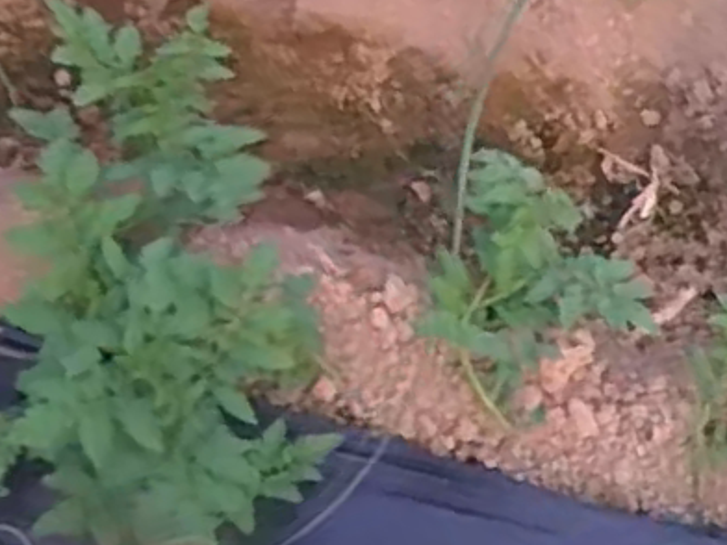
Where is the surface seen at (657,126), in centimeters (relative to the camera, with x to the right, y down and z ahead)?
(61.3, -30.4, 220.1)

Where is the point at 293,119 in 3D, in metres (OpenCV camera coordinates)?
(-0.147, -0.325, 2.290)

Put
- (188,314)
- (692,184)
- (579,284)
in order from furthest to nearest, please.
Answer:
(692,184) > (579,284) > (188,314)

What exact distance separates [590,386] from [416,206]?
58.3cm

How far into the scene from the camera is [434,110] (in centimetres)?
226.1

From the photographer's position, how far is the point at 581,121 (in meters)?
2.194

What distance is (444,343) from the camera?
1.651 metres

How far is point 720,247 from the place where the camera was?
6.503 ft

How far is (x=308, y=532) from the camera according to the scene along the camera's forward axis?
4.845ft

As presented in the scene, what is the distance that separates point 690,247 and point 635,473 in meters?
0.577

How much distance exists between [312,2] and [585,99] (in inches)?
23.87

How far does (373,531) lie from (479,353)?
31.5cm

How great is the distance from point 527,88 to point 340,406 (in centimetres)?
90.4

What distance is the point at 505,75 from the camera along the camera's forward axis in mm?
2194

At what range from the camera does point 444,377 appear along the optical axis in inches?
64.83

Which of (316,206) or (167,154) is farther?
(316,206)

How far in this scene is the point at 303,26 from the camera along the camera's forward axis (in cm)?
230.2

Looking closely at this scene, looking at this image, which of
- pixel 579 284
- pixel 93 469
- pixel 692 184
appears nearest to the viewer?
pixel 93 469

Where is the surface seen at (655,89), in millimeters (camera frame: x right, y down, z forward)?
(615, -385, 2221)

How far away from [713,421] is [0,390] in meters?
1.059

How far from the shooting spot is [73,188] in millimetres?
1548

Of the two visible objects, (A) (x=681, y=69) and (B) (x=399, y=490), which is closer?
(B) (x=399, y=490)

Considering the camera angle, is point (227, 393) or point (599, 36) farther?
point (599, 36)
